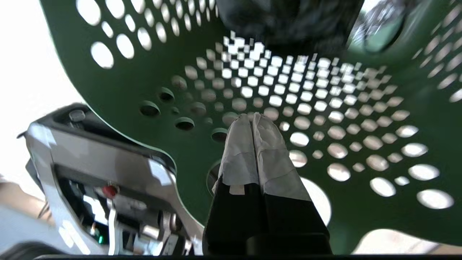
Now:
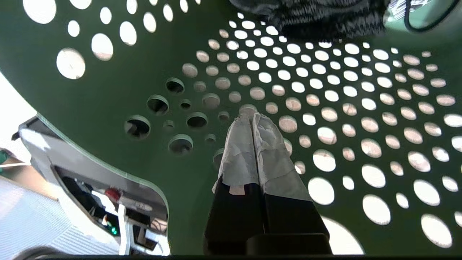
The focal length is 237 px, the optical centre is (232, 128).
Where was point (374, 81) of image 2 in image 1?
[341, 86]
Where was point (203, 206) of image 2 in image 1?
[205, 164]
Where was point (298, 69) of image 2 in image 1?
[280, 75]
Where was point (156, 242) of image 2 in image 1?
[145, 249]
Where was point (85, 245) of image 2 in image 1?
out of view
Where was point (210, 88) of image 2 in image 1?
[208, 85]
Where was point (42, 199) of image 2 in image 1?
[20, 217]
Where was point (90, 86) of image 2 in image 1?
[115, 73]
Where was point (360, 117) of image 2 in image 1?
[329, 110]
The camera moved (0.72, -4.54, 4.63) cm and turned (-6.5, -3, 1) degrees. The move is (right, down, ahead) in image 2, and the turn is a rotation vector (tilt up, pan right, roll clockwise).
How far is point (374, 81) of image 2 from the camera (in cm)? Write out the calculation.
Match in image 1: (341, 86)
Lens distortion: small
Without the rotation = (341, 86) rotated by (6.5, 3, -1) degrees = (359, 54)
Shift in y = 54 − 81 = -27 px
Pixels from centre = 54 − 128 = -74 px
Depth = (focal length × move down − pixels from centre × move ahead) / shift = (237 × (-4.54) − (-74) × 4.63) / (-27) = (-1075.98 − (-342.62)) / (-27) = -733.36 / (-27) = 27.2 cm
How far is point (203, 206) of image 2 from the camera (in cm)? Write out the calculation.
Match in image 1: (205, 164)
Lens distortion: small
Without the rotation = (205, 164) rotated by (6.5, 3, -1) degrees = (218, 137)
Shift in y = 137 − 206 = -69 px
Pixels from centre = 137 − 128 = 9 px
Depth = (focal length × move down − pixels from centre × move ahead) / shift = (237 × (-4.54) − 9 × 4.63) / (-69) = (-1075.98 − 41.67) / (-69) = -1117.65 / (-69) = 16.2 cm
